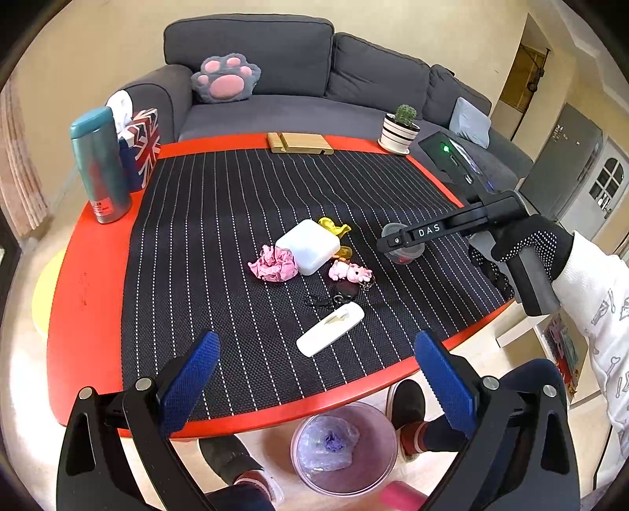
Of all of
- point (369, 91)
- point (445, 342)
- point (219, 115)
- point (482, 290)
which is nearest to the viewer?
point (445, 342)

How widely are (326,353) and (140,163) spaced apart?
1.234 feet

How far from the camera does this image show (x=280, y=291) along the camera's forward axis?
9.54 inches

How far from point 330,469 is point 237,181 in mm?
661

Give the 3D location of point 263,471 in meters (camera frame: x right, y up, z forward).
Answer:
(-0.124, -0.482, 0.406)

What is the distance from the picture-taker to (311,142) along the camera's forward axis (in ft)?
1.505

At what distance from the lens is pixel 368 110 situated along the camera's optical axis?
3.326ft

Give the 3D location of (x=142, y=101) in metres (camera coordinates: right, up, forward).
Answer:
(-0.432, 0.407, 0.373)

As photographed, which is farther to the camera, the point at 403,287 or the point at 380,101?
the point at 380,101

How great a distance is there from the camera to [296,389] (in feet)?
0.603

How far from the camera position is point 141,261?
0.225 metres

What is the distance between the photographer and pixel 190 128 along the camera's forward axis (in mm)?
555

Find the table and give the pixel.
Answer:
[91, 298]

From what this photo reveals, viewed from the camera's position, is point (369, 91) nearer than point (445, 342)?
No

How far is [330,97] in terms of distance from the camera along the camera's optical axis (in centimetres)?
103.2

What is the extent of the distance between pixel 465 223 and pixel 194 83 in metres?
1.032

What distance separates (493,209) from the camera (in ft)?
0.537

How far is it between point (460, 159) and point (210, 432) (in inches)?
12.40
